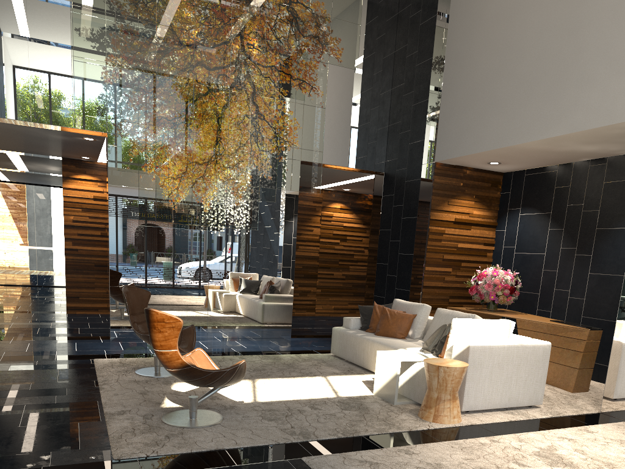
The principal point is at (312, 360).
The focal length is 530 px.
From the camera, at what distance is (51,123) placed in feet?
22.1

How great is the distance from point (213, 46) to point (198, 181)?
1609 millimetres

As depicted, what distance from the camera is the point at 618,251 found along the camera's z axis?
21.2 ft

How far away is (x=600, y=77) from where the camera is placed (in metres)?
5.22

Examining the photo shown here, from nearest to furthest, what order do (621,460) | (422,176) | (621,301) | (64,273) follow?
(621,460) → (621,301) → (422,176) → (64,273)

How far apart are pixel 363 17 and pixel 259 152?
316cm

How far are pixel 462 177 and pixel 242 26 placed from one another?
144 inches

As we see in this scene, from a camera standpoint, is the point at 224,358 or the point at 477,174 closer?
the point at 224,358

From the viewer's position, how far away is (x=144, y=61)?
20.4 feet

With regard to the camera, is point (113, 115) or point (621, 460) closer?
point (621, 460)

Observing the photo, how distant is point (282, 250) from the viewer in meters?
8.37

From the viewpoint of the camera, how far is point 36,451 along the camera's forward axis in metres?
3.47

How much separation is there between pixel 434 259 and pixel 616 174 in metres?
2.52

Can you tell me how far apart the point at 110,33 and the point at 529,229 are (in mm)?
6017

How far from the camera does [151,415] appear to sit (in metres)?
4.31

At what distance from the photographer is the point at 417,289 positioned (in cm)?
807

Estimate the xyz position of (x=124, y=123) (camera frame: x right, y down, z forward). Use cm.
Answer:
(-224, -283, 627)

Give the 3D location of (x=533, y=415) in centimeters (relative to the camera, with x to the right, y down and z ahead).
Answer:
(212, 52, 503)

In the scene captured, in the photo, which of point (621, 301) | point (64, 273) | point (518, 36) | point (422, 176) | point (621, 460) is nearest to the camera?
point (621, 460)

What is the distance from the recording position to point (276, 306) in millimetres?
8530

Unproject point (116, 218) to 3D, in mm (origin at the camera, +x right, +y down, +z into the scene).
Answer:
(-2717, -1974, 7286)

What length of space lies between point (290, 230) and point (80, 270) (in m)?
4.32

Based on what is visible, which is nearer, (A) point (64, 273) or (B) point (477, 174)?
(B) point (477, 174)
